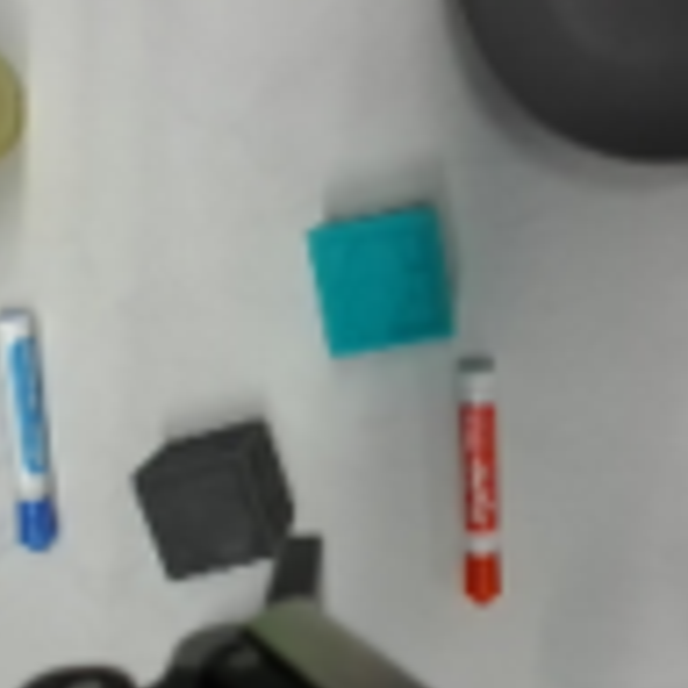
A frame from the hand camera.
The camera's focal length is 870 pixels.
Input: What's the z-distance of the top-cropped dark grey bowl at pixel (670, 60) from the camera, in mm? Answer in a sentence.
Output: The z-distance from the camera to the top-cropped dark grey bowl at pixel (670, 60) is 394 millimetres.
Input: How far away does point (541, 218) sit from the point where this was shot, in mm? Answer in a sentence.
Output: Point (541, 218) has a depth from the camera of 415 millimetres.
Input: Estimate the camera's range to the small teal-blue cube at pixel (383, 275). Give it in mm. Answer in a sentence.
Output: The z-distance from the camera to the small teal-blue cube at pixel (383, 275) is 378 millimetres.
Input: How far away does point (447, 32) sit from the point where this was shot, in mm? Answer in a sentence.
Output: Measured from the camera, point (447, 32) is 407 millimetres away.
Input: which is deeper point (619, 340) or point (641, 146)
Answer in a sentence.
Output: Of point (619, 340) and point (641, 146), the more remote from the camera is point (619, 340).
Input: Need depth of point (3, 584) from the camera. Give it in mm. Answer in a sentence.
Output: Point (3, 584) has a depth from the camera of 479 millimetres.
